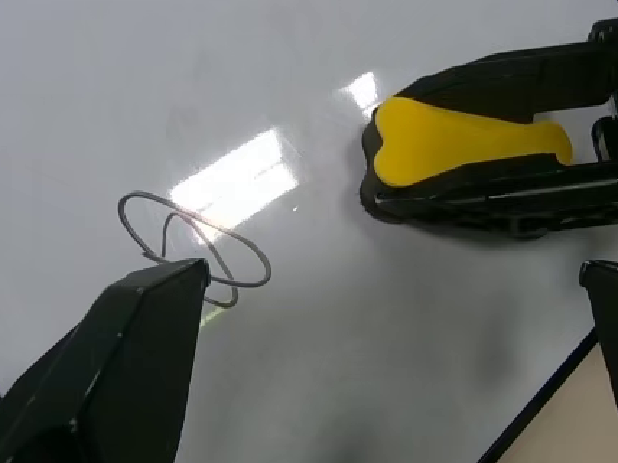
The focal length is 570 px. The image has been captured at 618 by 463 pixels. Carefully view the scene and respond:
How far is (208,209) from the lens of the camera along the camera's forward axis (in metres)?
0.15

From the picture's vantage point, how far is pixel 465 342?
6.37 inches

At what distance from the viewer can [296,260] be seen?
0.16 meters

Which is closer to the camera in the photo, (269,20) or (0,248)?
(0,248)

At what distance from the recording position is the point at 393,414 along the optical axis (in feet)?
0.49

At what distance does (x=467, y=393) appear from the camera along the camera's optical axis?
15.7 centimetres

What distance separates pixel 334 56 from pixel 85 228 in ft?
0.29

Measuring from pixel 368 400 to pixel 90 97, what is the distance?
10.7 cm

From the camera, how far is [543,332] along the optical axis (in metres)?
0.17

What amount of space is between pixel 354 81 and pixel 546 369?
10.6cm

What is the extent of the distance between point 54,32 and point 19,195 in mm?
46

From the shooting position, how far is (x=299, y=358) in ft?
0.48

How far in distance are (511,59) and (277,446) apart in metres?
0.12

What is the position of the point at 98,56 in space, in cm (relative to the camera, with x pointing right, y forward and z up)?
(-5.5, 15.3, 4.6)

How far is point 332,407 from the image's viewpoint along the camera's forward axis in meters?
0.15

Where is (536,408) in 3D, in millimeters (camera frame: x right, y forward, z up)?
(66, 161, -52)

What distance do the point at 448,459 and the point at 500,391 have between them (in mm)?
25

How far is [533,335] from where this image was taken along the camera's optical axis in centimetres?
16.8

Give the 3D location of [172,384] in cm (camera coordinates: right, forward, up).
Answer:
(-2.0, 8.6, -2.3)
